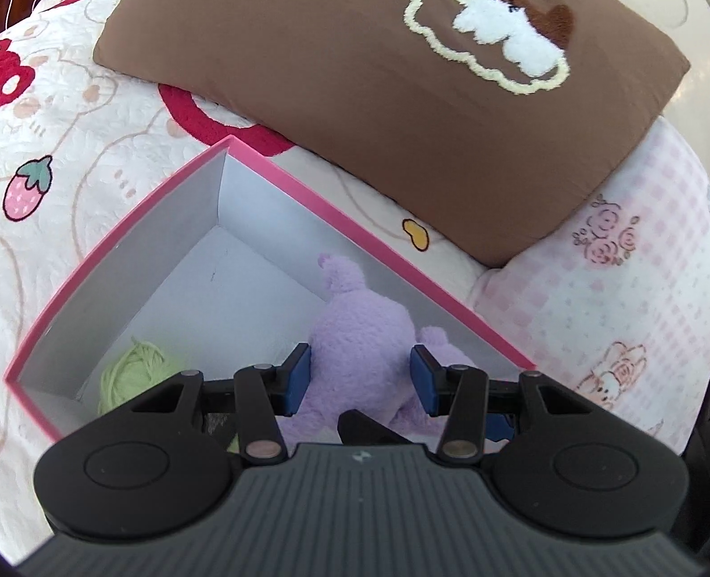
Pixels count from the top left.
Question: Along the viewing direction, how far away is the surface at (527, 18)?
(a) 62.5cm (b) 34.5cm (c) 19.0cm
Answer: (c) 19.0cm

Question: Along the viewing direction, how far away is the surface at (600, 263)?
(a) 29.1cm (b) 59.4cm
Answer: (a) 29.1cm

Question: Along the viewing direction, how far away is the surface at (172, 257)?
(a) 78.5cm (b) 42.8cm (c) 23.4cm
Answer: (c) 23.4cm

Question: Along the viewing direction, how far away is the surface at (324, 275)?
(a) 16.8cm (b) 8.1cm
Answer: (a) 16.8cm

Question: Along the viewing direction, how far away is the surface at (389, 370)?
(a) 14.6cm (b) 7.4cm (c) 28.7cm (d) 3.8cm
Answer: (a) 14.6cm

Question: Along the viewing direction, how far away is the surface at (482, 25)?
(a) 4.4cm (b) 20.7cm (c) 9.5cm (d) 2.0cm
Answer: (b) 20.7cm

